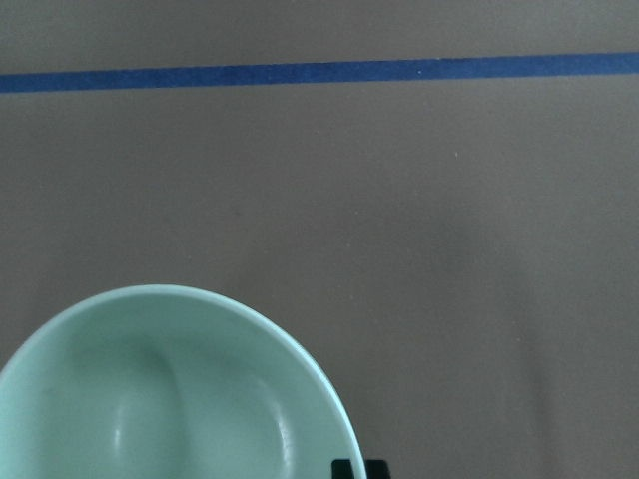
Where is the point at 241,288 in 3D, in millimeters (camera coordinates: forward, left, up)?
(215, 37, -24)

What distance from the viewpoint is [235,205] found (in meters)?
0.218

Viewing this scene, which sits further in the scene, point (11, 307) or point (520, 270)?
point (11, 307)

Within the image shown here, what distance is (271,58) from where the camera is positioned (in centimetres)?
22.2

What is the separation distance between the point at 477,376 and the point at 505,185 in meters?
0.085

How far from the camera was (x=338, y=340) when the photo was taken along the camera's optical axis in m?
0.208

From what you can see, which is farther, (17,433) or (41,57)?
(41,57)

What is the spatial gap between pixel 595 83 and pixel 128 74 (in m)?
0.220

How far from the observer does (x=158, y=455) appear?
0.635 feet

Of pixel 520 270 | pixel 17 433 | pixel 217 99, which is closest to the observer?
pixel 17 433

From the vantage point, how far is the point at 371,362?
0.674 ft

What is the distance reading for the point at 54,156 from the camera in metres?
0.232

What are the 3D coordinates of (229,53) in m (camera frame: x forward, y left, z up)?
(0.225, 0.045, 0.090)

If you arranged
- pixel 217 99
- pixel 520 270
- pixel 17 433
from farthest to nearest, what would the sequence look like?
pixel 217 99
pixel 520 270
pixel 17 433

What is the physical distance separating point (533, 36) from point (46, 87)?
0.238m

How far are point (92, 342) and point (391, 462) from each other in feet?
0.438

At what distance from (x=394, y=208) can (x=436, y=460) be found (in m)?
0.111

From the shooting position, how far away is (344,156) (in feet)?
0.702

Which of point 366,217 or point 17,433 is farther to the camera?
point 366,217

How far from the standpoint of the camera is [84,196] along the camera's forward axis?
0.748 ft

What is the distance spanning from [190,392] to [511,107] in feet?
0.615

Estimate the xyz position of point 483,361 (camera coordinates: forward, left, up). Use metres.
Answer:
(0.200, -0.071, -0.054)

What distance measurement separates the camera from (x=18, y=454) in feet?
0.539
